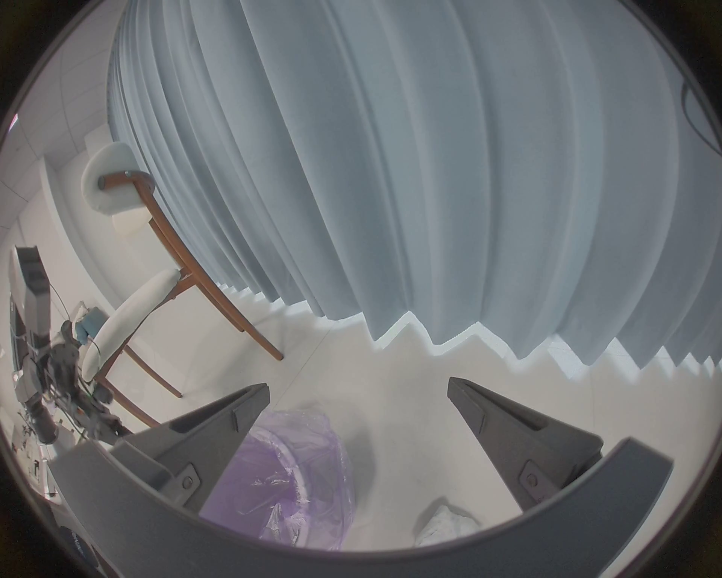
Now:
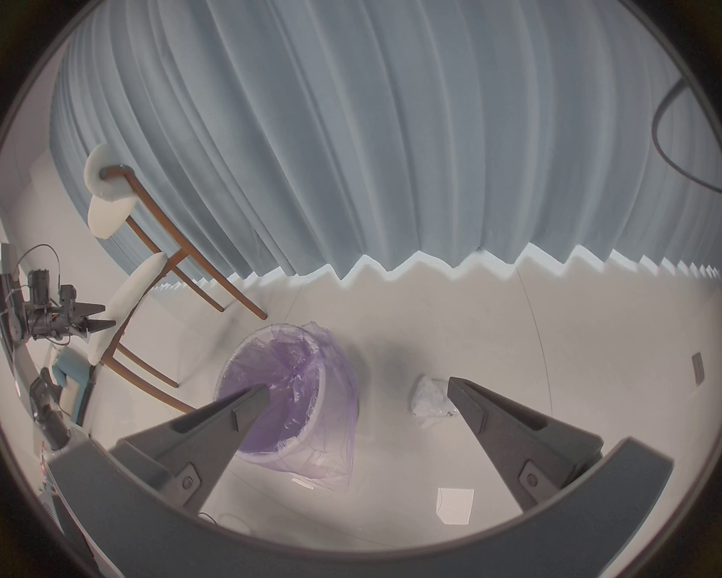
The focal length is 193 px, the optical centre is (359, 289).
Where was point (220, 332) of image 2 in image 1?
[235, 354]
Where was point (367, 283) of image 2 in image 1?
[405, 352]
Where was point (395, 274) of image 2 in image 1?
[443, 349]
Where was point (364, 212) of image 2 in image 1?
[417, 268]
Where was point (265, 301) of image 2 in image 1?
[286, 337]
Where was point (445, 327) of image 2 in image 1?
hidden
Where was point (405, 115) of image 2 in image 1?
[500, 139]
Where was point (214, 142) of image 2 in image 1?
[239, 150]
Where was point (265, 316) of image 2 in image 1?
[281, 357]
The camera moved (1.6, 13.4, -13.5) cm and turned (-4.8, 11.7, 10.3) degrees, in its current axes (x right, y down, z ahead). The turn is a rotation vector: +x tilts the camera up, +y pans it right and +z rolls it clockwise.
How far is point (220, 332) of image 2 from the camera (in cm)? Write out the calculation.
In image 1: (235, 354)
Lens distortion: too large to triangulate
Estimated depth ~ 75.8 cm
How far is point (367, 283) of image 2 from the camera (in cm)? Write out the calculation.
In image 1: (405, 352)
Lens distortion: small
With the camera's turn undone = (405, 352) rotated by (4.8, -11.7, -10.3) degrees = (373, 328)
Parallax in y = 328 - 283 = 45 px
Pixels from centre = 328 - 289 = 39 px
Depth = (focal length * move down - pixels from centre * move ahead) / parallax = (193 * 13.4 - 39 * (-13.5)) / 45 = (2586.2 - (-526.5)) / 45 = 3112.7 / 45 = 69.2 cm
